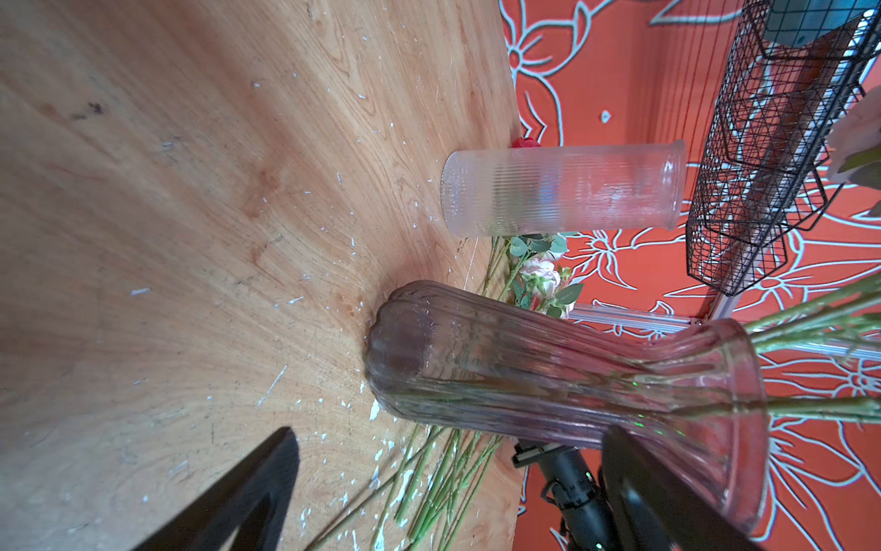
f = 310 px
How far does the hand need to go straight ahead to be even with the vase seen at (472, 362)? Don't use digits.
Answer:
three inches
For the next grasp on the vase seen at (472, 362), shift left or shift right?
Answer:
right
